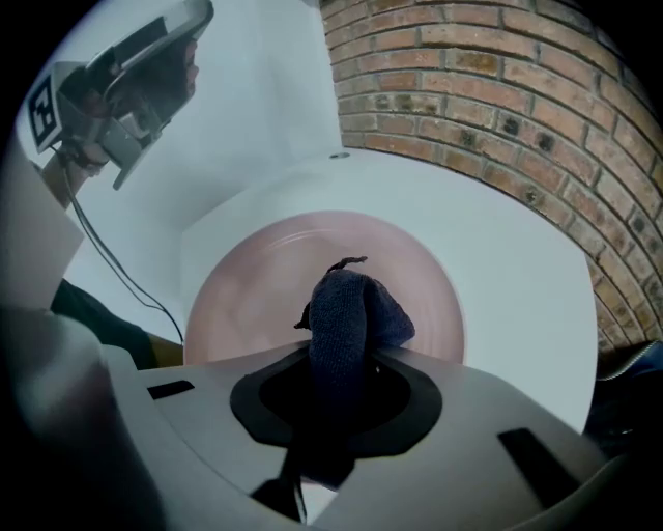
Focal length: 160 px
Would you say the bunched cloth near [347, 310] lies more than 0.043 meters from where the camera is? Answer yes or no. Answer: Yes.
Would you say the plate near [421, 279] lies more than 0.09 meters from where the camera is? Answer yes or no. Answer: Yes.
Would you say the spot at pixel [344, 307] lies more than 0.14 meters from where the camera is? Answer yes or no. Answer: No.
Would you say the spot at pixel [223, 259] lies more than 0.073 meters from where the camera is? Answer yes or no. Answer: Yes.
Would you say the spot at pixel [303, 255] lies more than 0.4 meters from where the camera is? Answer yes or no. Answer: No.
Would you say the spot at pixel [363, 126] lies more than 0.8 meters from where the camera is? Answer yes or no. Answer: No.
